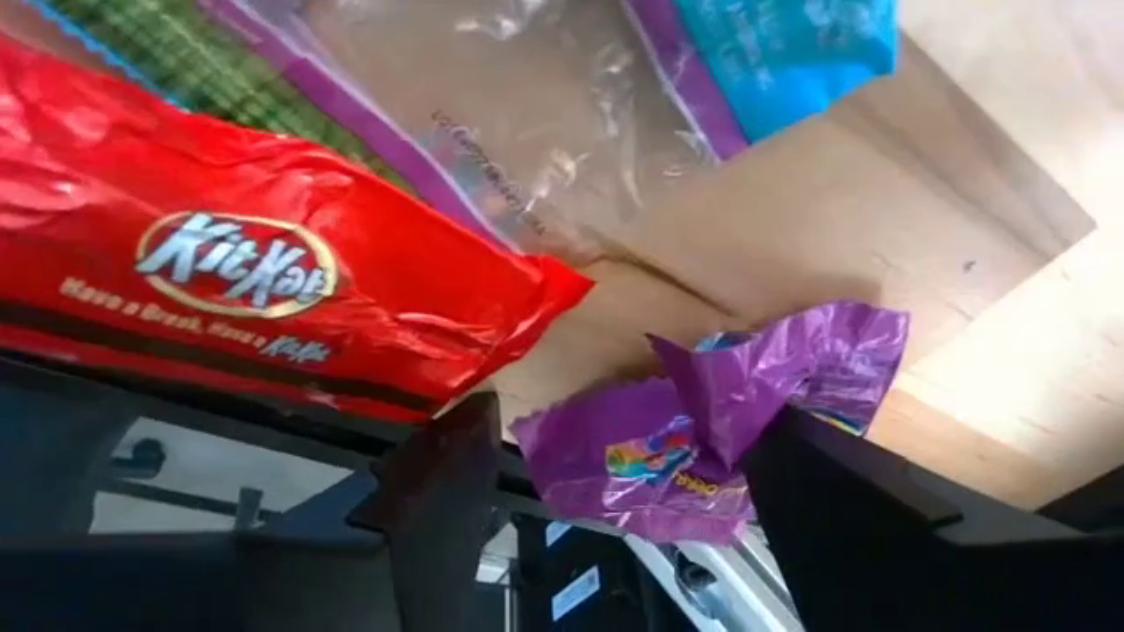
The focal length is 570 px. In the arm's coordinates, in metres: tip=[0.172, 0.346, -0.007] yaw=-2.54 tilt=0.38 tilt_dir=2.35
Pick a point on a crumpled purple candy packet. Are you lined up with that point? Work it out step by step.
Crumpled purple candy packet: at (713, 422)
Spot straight below the gripper: (628, 414)
Offset right in the image ≈ 0.011 m
Offset up in the image ≈ 0.014 m
Image right, in the arm's axes = (cos(yaw), sin(yaw)) = (cos(-2.54), sin(-2.54)) = (-0.824, -0.566)
Image up, in the arm's axes = (-sin(yaw), cos(yaw)) = (0.566, -0.824)
Move = offset right × image right + offset up × image up = 0.011 × (-0.824, -0.566) + 0.014 × (0.566, -0.824) = (-0.001, -0.018) m
New position = tip + move = (0.172, 0.346) + (-0.001, -0.018) = (0.171, 0.328) m
Distance to move = √((-0.001)² + (-0.018)²) = 0.018 m
Lined up (within 0.02 m)? 0.018 < 0.02, so yes
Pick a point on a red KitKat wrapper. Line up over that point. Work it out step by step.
Red KitKat wrapper: at (264, 264)
Spot straight below the gripper: (628, 414)
Offset right in the image ≈ -0.046 m
Offset up in the image ≈ 0.048 m
Image right, in the arm's axes = (cos(yaw), sin(yaw)) = (cos(-2.54), sin(-2.54)) = (-0.824, -0.566)
Image up, in the arm's axes = (-sin(yaw), cos(yaw)) = (0.566, -0.824)
Move = offset right × image right + offset up × image up = -0.046 × (-0.824, -0.566) + 0.048 × (0.566, -0.824) = (0.065, -0.014) m
New position = tip + move = (0.172, 0.346) + (0.065, -0.014) = (0.237, 0.332) m
Distance to move = √(0.065² + (-0.014)²) = 0.066 m
Lined up to begin with (within 0.02 m)? 0.066 ≥ 0.02, so no
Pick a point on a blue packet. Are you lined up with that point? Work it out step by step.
Blue packet: at (792, 43)
Spot straight below the gripper: (628, 414)
Offset right in the image ≈ 0.013 m
Offset up in the image ≈ 0.067 m
Image right, in the arm's axes = (cos(yaw), sin(yaw)) = (cos(-2.54), sin(-2.54)) = (-0.824, -0.566)
Image up, in the arm's axes = (-sin(yaw), cos(yaw)) = (0.566, -0.824)
Move = offset right × image right + offset up × image up = 0.013 × (-0.824, -0.566) + 0.067 × (0.566, -0.824) = (0.027, -0.063) m
New position = tip + move = (0.172, 0.346) + (0.027, -0.063) = (0.199, 0.283) m
Distance to move = √(0.027² + (-0.063)²) = 0.069 m
Lined up (within 0.02 m)? 0.069 ≥ 0.02, so no
